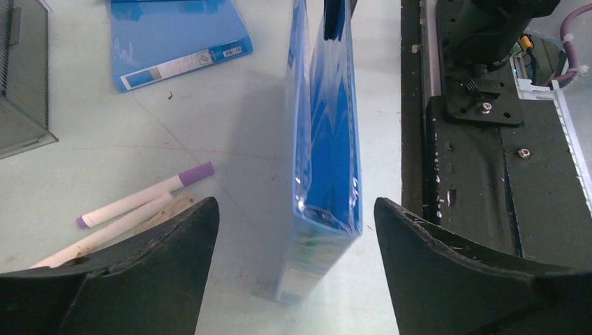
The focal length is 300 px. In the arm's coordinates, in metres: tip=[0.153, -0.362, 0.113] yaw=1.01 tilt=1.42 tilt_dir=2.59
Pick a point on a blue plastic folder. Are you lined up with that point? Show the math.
Blue plastic folder: pixel (177, 36)
Going straight down, the gripper lands at: (303, 258)
Error right in the image ≈ -0.148 m
Error up in the image ≈ 0.265 m
Image right, in the arm's axes = (cos(yaw), sin(yaw)) = (cos(1.01), sin(1.01)) = (0.532, 0.847)
Image up, in the arm's axes = (-sin(yaw), cos(yaw)) = (-0.847, 0.532)
Move = error right * image right + error up * image up = -0.148 * (0.532, 0.847) + 0.265 * (-0.847, 0.532) = (-0.303, 0.016) m
Goal = tip + move = (0.153, -0.362) + (-0.303, 0.016) = (-0.150, -0.346) m
Length of the move = sqrt((-0.303)^2 + 0.016^2) = 0.303 m
Lined up (within 0.02 m)? 0.303 >= 0.02, so no
